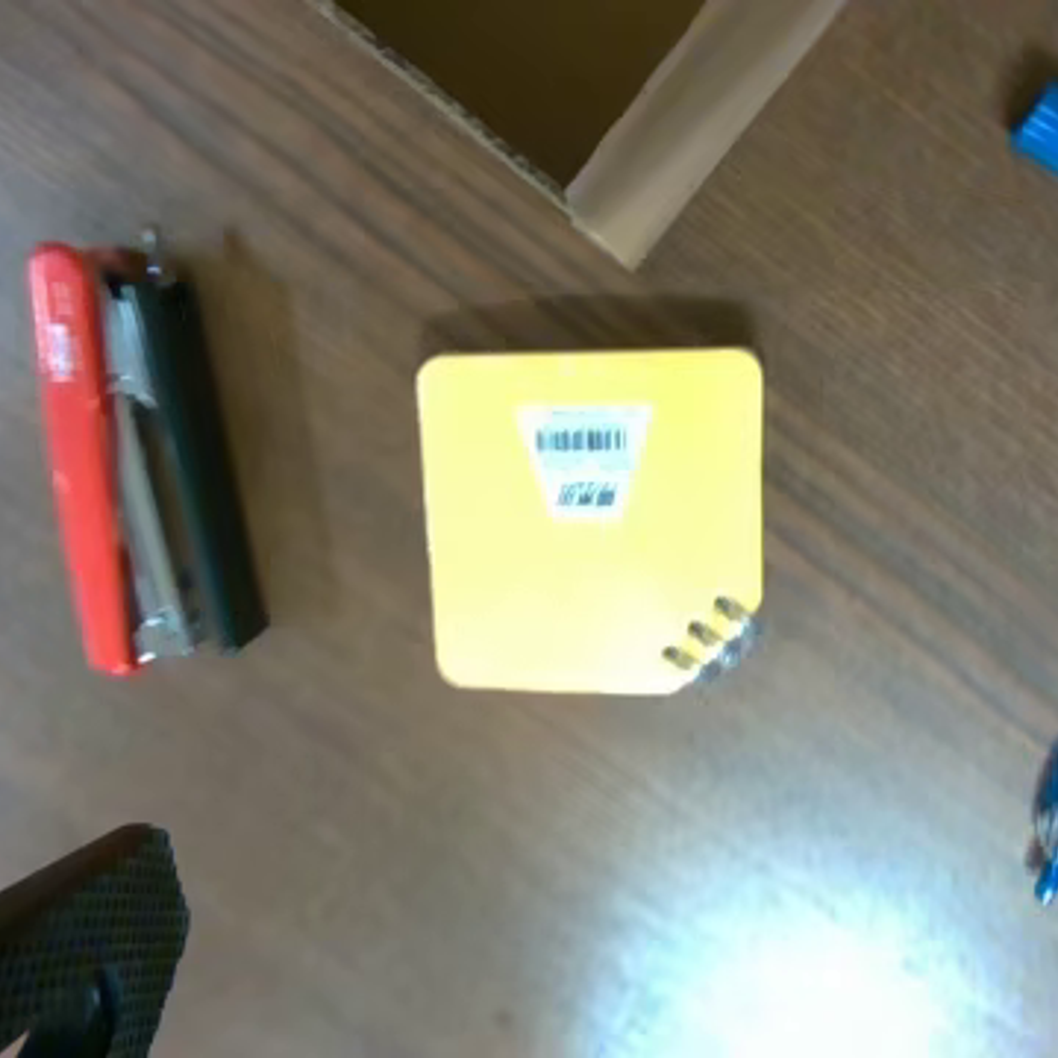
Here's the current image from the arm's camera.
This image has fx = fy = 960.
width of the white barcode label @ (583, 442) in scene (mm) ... 24
